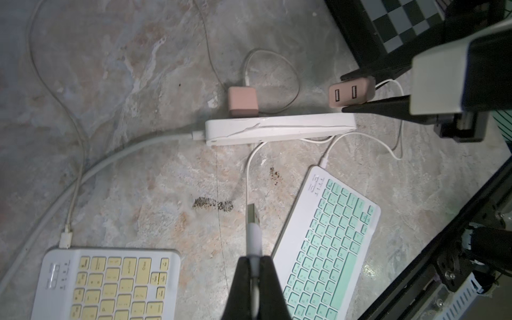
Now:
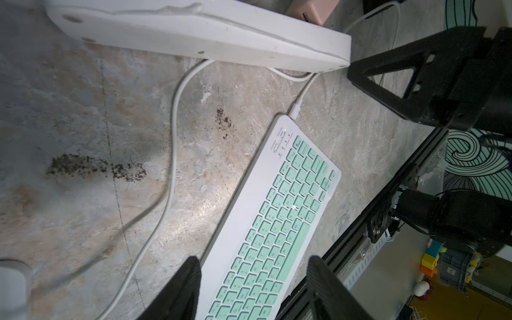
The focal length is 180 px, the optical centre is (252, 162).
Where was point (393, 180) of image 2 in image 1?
[460, 217]
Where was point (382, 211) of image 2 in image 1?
[450, 252]
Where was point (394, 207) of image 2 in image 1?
[468, 248]
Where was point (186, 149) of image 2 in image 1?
[254, 192]
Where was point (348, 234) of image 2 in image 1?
[408, 274]
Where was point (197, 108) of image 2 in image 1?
[259, 169]
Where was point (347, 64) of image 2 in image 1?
[354, 128]
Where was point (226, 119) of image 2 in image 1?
[275, 173]
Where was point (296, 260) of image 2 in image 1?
[347, 291]
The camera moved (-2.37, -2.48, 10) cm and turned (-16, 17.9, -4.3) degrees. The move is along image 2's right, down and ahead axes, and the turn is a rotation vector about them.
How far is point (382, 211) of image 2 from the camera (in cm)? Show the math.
Same point in image 1: (450, 252)
Lens distortion: small, but non-square pixels can throw off triangulation
Estimated depth ≈ 35.1 cm
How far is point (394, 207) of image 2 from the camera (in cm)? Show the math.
Same point in image 1: (468, 248)
Lens distortion: small, but non-square pixels can throw off triangulation
Estimated depth ≈ 36.3 cm
